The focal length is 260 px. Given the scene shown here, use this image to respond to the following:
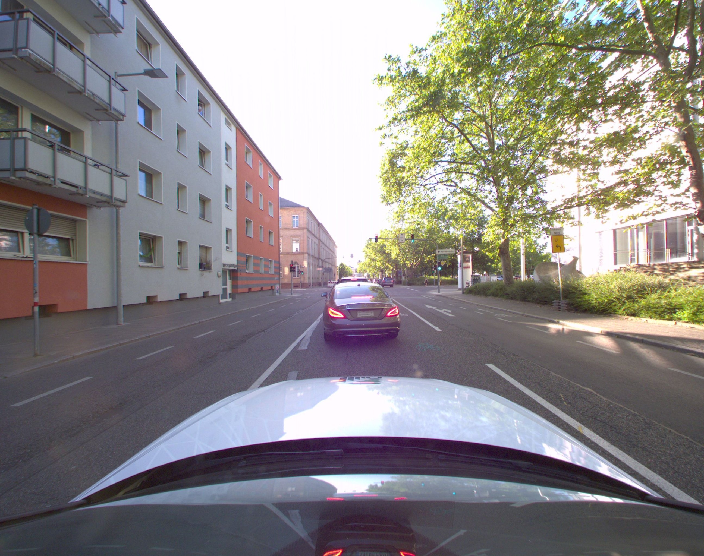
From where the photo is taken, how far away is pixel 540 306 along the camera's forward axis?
12.7 meters

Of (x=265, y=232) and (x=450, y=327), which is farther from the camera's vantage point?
(x=265, y=232)

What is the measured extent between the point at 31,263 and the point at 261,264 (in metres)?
16.4

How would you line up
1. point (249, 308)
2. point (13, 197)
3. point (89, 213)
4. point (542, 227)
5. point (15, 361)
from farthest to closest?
1. point (542, 227)
2. point (249, 308)
3. point (89, 213)
4. point (13, 197)
5. point (15, 361)

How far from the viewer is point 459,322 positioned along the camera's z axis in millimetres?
9016

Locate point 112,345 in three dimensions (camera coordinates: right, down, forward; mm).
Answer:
(-6155, 1724, 6628)

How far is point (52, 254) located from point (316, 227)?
1870 inches

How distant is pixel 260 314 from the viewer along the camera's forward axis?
482 inches

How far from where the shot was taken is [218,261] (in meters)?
15.8

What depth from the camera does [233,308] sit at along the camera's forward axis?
14.3 metres

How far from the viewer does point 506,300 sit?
15684 mm

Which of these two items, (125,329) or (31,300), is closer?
(31,300)

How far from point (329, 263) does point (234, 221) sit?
55742mm

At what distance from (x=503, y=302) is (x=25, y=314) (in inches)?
733

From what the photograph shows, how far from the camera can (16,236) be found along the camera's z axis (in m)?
6.88

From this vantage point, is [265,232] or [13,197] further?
[265,232]

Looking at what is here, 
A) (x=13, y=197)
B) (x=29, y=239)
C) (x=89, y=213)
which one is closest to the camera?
(x=13, y=197)

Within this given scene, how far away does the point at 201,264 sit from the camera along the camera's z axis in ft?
46.1

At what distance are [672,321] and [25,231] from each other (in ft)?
58.4

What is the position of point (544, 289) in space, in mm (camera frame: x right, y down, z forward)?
(9015, 618, 12671)

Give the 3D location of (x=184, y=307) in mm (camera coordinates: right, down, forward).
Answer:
(-8479, 1487, 12933)

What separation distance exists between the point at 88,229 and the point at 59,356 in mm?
4639

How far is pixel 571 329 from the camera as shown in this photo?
7.74 m
